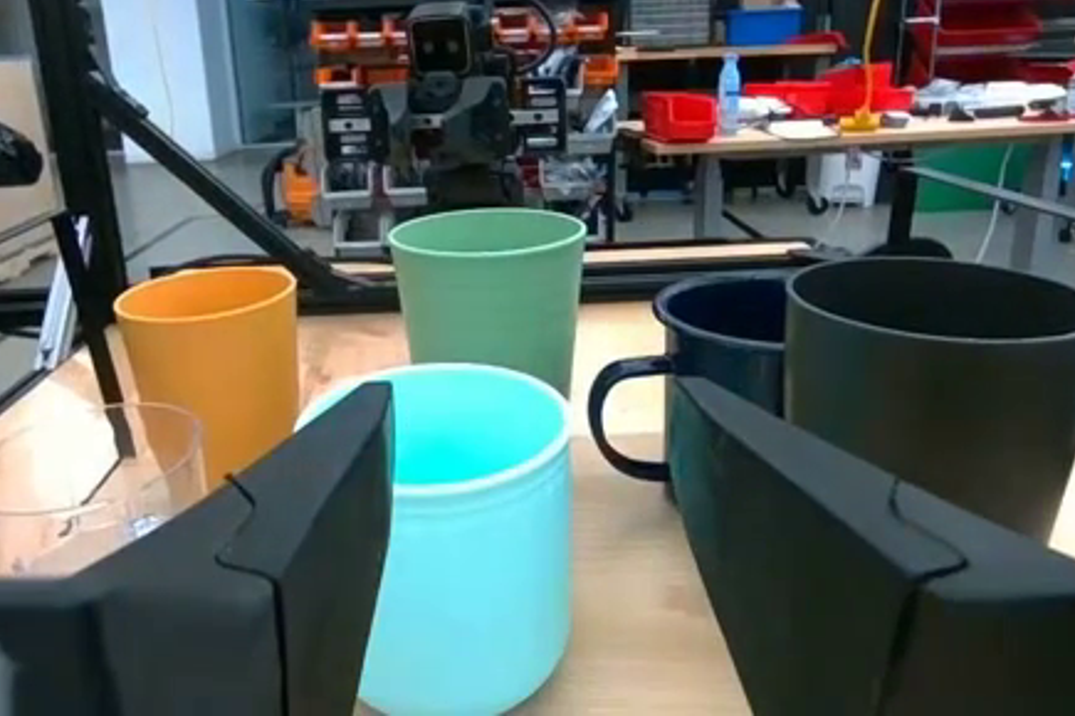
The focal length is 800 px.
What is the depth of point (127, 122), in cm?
72.4
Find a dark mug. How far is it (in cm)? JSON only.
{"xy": [722, 312], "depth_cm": 38.1}
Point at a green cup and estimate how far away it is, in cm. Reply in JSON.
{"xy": [485, 260], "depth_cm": 30.9}
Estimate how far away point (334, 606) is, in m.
0.074
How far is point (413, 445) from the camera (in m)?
0.287
